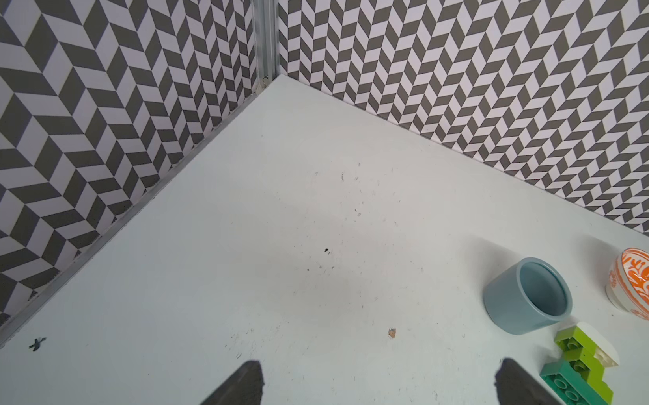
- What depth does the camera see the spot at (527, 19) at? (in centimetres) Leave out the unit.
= 36.5
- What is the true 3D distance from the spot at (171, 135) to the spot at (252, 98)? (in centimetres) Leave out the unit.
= 19.6
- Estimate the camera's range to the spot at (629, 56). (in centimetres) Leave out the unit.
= 33.5
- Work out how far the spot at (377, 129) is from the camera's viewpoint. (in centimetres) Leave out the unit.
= 53.5
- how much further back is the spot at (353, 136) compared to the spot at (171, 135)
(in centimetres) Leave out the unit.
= 8.7
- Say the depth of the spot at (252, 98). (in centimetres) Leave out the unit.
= 56.9
